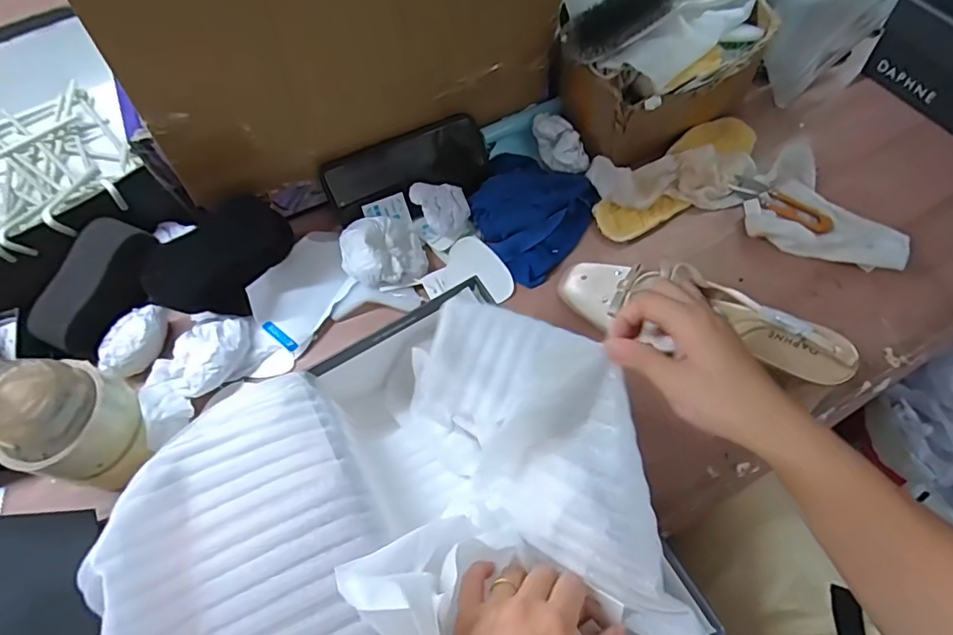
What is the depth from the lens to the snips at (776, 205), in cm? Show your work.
Edge pixels: (737, 183), (832, 229)
True size parallel to the image plane ~ 10.8 cm
Apparent size = sqrt((832 - 737)**2 + (229 - 183)**2) = 106 px
Focal length ~ 540 px
Depth = focal length * true size / apparent size = 540 * 10.8 / 106 = 55.0 cm
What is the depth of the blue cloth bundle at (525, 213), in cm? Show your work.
Edge pixels: (583, 174), (517, 284)
True size parallel to the image plane ~ 13.1 cm
Apparent size = sqrt((583 - 517)**2 + (284 - 174)**2) = 128 px
Depth = focal length * true size / apparent size = 540 * 13.1 / 128 = 55.3 cm
